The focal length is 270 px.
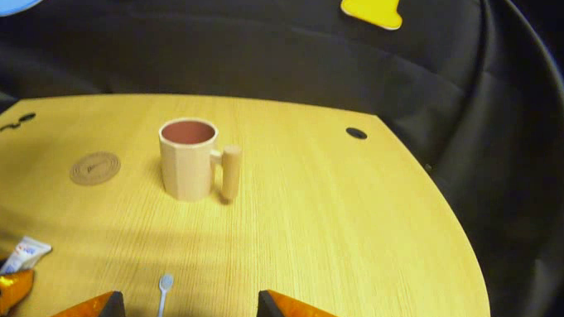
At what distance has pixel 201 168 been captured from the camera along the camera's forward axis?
1.067 ft

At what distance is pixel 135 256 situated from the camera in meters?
0.251

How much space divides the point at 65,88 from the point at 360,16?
0.798 meters

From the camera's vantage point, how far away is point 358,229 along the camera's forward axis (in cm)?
36.8

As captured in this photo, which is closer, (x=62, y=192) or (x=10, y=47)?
(x=62, y=192)

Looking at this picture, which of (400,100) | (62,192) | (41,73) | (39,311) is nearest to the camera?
(39,311)

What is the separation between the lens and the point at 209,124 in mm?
349

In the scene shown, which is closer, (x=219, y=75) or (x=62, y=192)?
(x=62, y=192)

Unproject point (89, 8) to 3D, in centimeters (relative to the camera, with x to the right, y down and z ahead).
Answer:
(-36.5, -39.1, 37.5)

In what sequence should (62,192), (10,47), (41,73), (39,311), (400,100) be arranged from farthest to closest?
(400,100)
(41,73)
(10,47)
(62,192)
(39,311)

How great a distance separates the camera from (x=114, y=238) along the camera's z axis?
0.860 feet

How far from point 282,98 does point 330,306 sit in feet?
1.861

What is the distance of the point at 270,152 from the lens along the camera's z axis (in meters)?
0.489

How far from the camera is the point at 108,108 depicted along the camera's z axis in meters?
0.526

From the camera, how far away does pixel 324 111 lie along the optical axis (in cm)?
70.5

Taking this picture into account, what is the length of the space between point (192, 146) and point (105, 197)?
16.4 cm

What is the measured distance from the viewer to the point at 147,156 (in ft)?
1.339

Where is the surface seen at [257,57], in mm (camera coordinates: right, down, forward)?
(-40, -267, 585)

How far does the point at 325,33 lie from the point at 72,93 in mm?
690

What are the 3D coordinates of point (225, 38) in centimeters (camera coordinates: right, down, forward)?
(-10.2, -30.4, 53.0)

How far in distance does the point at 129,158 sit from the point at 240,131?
0.757ft

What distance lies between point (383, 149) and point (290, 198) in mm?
319

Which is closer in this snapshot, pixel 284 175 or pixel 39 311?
pixel 39 311
